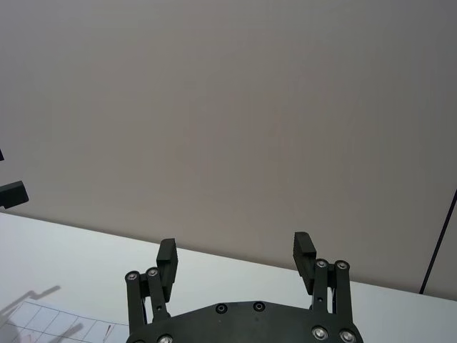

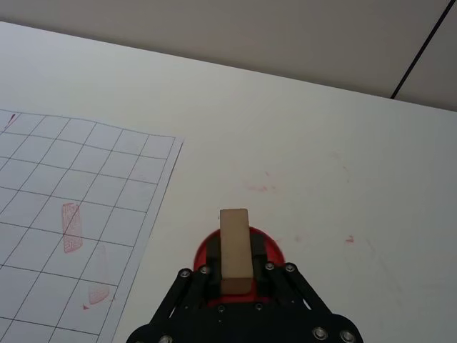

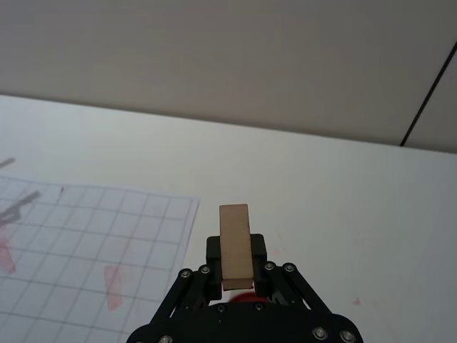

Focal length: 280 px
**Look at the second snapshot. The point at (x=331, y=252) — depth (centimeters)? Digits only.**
22.2

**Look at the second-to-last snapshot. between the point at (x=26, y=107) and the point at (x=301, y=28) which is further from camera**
point at (x=301, y=28)

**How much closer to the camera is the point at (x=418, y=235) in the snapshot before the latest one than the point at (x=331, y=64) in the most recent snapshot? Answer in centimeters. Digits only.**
8.5

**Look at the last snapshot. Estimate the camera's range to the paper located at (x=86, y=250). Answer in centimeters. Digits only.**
28.8

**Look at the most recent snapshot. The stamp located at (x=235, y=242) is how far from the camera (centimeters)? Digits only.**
15.8

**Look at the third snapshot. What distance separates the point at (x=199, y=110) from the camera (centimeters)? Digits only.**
41.3

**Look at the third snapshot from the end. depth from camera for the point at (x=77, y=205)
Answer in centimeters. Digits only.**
49.4

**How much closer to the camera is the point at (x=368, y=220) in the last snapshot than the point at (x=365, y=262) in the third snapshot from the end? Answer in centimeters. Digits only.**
11.3

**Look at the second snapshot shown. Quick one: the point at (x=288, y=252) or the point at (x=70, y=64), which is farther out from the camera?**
point at (x=70, y=64)

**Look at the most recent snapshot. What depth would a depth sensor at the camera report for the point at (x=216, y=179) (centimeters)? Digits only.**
34.2

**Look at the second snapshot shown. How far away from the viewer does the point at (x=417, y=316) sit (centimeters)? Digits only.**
19.9

